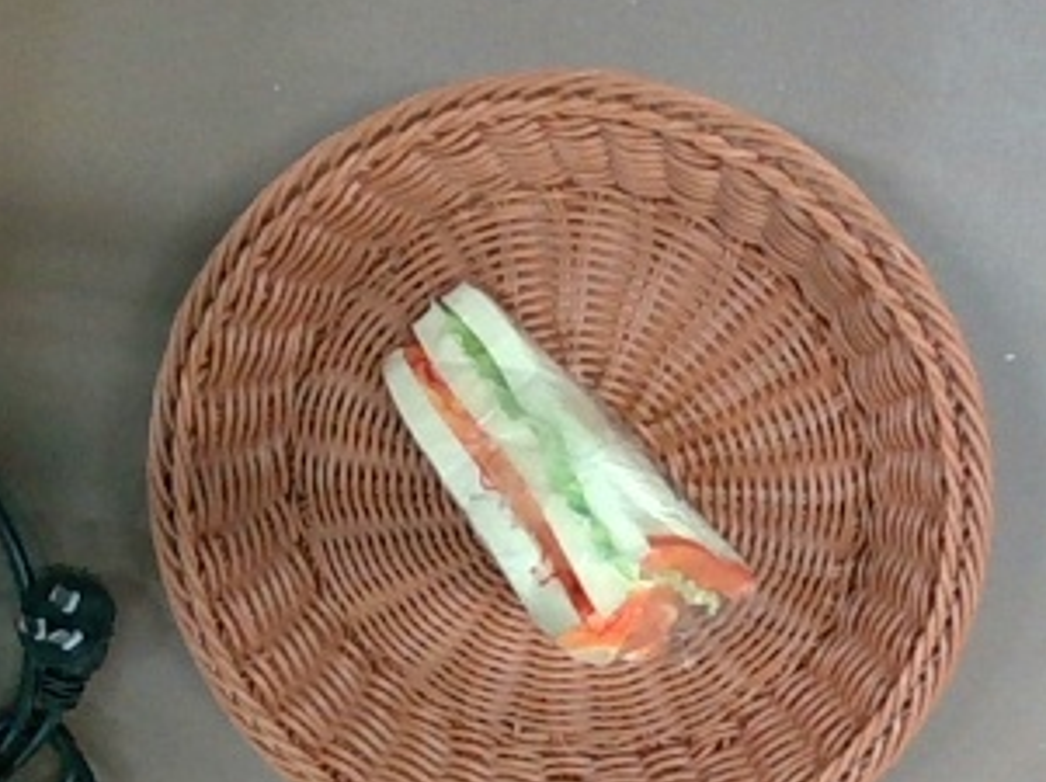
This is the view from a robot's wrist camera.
Question: Report the point-to-point distance between the sandwich located at (554, 474) and the reddish-brown wicker basket located at (898, 429).
Answer: 132 millimeters.

Question: Hey, how wide's the sandwich?
Answer: 59 millimeters.

Question: distance camera the reddish-brown wicker basket
Answer: 475 millimeters.

